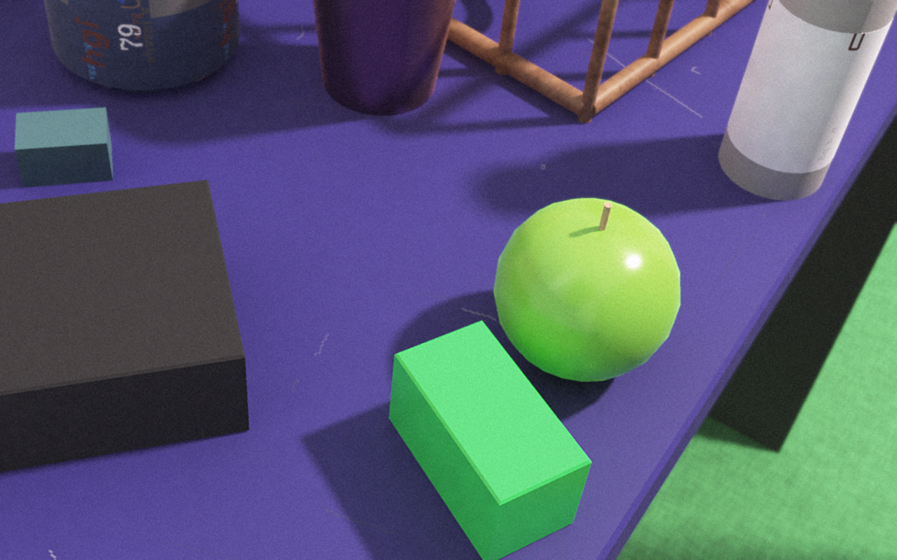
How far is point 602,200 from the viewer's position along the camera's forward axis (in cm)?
38.8

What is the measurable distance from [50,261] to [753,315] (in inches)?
9.80

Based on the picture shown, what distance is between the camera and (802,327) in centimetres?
139.5

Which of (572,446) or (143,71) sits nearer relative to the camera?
(572,446)

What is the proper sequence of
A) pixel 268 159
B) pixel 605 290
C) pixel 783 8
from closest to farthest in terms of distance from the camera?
pixel 605 290
pixel 783 8
pixel 268 159

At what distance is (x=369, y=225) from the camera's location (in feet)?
1.462

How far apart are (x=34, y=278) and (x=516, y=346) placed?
156 millimetres

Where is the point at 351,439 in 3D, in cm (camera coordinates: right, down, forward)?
(-3.2, 5.2, 37.6)

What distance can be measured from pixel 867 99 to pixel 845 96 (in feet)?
0.330

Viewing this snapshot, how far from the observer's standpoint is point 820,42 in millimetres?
423

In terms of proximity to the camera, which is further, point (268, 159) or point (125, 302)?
point (268, 159)

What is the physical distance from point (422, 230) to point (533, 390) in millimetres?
113

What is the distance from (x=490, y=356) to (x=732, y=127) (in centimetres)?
17.8

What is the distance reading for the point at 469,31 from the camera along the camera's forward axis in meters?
0.523

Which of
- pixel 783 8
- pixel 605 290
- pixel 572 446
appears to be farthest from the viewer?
pixel 783 8

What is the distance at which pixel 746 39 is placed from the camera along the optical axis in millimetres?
558

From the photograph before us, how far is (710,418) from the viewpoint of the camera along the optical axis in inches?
62.04

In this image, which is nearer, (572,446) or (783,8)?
(572,446)

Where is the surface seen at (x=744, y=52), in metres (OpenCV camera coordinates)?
(0.141, -0.108, 0.551)

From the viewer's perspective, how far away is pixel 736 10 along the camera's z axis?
0.563 m

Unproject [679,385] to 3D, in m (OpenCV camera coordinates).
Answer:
(0.081, 0.037, 0.404)

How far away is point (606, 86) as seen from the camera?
1.651ft

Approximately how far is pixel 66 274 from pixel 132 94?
146 millimetres
